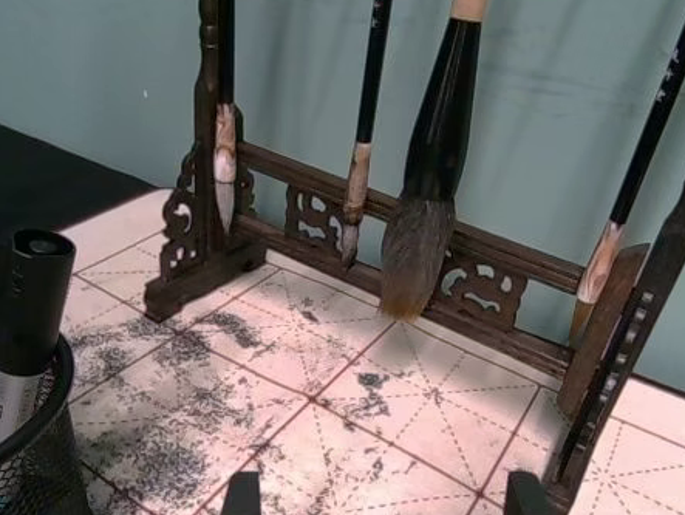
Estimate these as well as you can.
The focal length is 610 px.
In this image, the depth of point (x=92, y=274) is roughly 40 cm.
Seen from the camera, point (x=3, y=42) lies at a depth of 56 cm.
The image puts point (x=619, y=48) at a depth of 32 cm.
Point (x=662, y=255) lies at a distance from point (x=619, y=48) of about 14 cm.
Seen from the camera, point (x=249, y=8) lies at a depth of 42 cm.
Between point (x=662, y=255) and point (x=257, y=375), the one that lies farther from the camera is point (x=257, y=375).
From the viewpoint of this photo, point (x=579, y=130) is 34 cm away.
